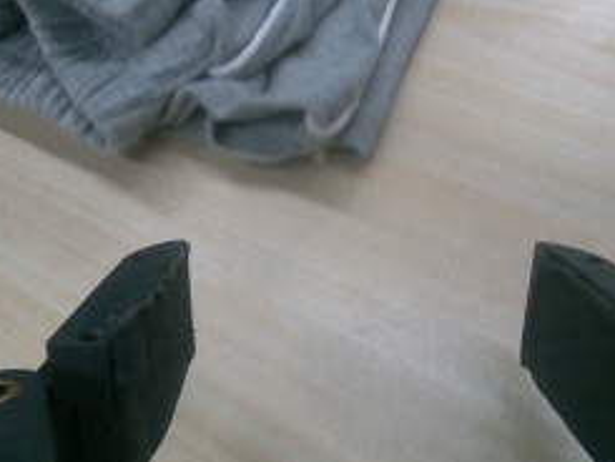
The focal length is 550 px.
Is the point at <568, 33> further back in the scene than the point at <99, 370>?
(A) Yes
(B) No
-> (A) Yes
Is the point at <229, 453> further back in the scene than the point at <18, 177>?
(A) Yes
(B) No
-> (B) No
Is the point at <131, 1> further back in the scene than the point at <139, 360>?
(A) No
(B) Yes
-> (B) Yes
